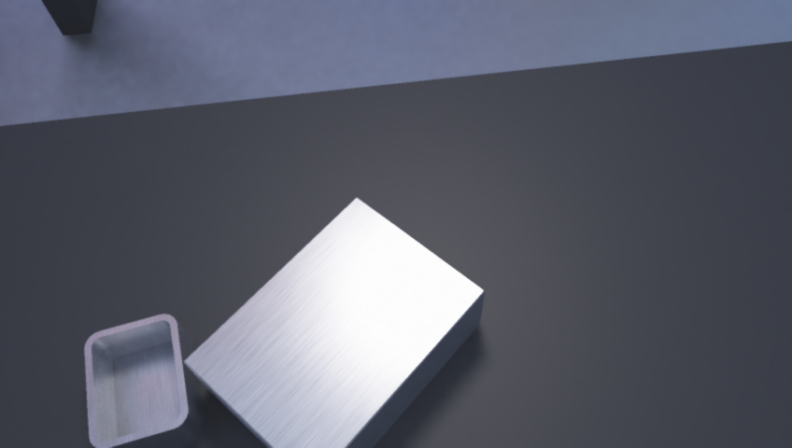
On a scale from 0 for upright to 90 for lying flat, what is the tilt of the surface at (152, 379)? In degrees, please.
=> 90
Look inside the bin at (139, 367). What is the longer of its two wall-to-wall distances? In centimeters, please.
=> 6.2
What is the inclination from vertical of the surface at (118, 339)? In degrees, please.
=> 0
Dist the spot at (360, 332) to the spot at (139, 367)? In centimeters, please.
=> 14.8
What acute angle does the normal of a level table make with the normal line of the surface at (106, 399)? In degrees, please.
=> 90
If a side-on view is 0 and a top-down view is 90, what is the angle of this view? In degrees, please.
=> 59
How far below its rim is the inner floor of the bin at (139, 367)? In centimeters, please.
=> 3.1
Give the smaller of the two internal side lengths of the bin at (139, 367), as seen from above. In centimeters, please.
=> 4.6
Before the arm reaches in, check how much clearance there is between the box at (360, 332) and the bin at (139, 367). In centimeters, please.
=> 0.4
